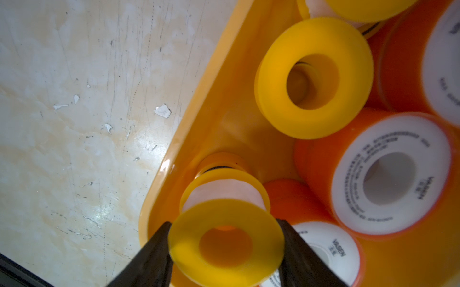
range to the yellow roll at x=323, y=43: 0.085 m
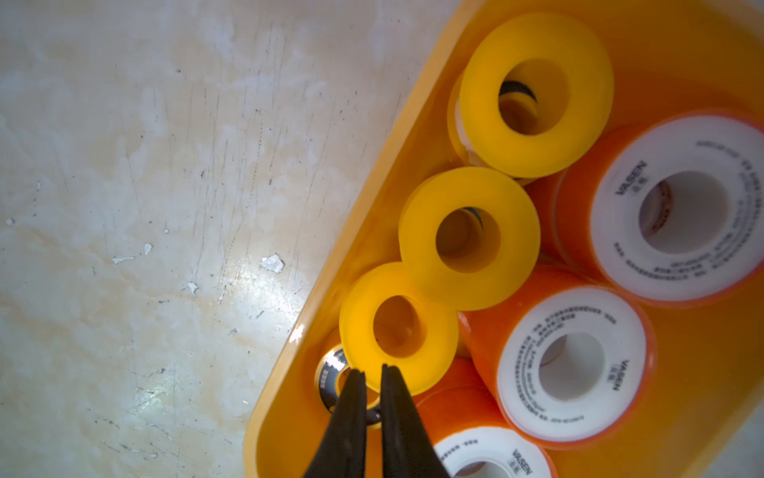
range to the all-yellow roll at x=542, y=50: 0.107 m
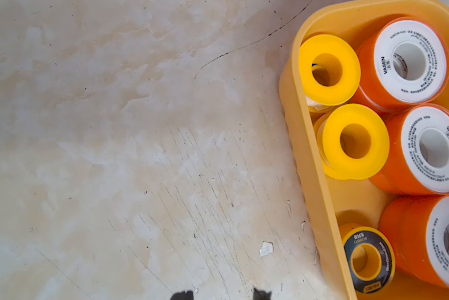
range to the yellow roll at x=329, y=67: 0.258 m
